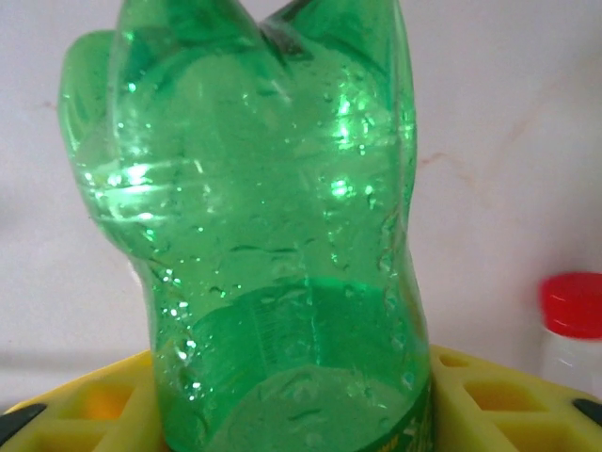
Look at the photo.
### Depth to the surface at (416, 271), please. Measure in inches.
Roughly 6.1 in.

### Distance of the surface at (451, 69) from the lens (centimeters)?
Roughly 13.5 cm.

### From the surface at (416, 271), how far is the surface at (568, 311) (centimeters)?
Roughly 5.9 cm.

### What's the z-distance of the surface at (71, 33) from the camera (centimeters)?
Roughly 12.0 cm.

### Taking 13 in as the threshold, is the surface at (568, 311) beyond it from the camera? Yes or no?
No.

